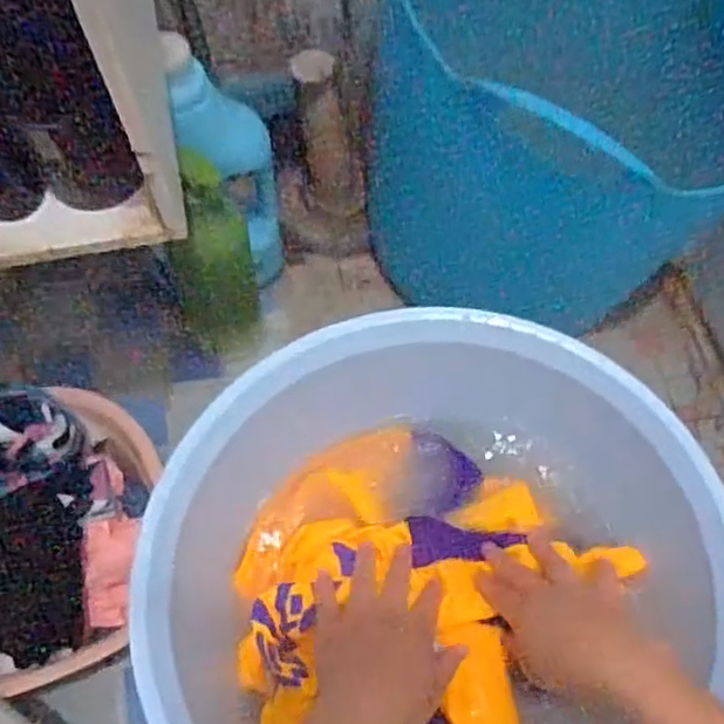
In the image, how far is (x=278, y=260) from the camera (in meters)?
0.922

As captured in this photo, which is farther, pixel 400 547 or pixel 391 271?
pixel 391 271

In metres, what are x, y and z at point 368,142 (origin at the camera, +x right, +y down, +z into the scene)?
(0.015, -0.254, 0.934)

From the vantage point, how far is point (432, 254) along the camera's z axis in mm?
959

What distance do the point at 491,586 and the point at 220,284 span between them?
0.501 m

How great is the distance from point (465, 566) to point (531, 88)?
603 mm

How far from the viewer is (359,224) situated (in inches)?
37.73

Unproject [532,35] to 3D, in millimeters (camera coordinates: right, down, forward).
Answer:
(200, -360, 879)

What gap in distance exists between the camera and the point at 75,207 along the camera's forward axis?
55.4 cm

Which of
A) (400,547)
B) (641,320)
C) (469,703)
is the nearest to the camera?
(469,703)

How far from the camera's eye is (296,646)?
18.53 inches

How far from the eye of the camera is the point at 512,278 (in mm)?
942

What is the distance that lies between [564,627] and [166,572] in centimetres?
28.5

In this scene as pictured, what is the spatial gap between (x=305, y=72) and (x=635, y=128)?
1.230 ft

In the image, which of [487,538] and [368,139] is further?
[368,139]

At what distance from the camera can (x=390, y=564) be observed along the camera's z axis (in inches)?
20.64

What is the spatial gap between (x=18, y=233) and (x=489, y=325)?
13.17 inches

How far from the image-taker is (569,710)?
479 millimetres

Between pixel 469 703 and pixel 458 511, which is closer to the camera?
pixel 469 703

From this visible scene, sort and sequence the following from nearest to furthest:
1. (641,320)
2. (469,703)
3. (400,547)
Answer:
(469,703) < (400,547) < (641,320)

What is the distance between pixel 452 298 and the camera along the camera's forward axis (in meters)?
0.965

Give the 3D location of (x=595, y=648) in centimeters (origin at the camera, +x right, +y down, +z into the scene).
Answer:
(17.3, 21.2, 48.9)

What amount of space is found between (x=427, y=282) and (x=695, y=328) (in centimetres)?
35.2
